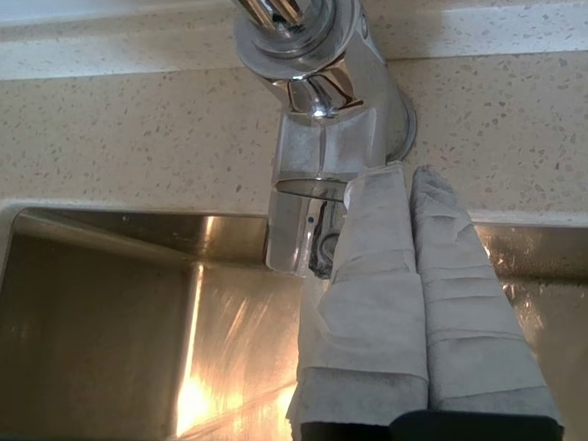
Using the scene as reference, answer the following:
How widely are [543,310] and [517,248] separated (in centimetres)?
16.8

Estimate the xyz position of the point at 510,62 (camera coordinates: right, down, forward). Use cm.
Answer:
(11.6, -8.5, 24.2)

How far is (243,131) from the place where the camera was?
290mm

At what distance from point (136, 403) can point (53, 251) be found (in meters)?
0.177

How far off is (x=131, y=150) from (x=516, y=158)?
23.2 cm

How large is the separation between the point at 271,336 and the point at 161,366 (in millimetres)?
113

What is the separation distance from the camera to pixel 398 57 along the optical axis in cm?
26.4

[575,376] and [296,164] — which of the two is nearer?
[296,164]

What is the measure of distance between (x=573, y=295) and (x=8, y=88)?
0.486 metres

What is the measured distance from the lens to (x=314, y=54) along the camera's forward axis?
162 millimetres

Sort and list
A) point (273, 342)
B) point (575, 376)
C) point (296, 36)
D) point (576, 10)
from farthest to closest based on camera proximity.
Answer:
1. point (273, 342)
2. point (575, 376)
3. point (576, 10)
4. point (296, 36)

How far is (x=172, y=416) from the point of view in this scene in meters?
0.529

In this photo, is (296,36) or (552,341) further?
(552,341)

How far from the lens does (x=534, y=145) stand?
23.0cm

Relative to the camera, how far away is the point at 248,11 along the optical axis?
15.1cm

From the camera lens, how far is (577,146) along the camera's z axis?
222 millimetres

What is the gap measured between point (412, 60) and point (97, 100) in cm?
20.9

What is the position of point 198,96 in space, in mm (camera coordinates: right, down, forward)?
(-58, -77, 306)

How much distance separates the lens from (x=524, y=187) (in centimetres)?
22.8

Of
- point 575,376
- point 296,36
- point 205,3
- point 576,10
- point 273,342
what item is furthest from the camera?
point 273,342

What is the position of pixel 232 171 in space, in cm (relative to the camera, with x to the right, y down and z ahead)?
(-3.5, -2.9, 28.9)

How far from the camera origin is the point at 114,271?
442mm

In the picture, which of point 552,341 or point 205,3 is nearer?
point 205,3
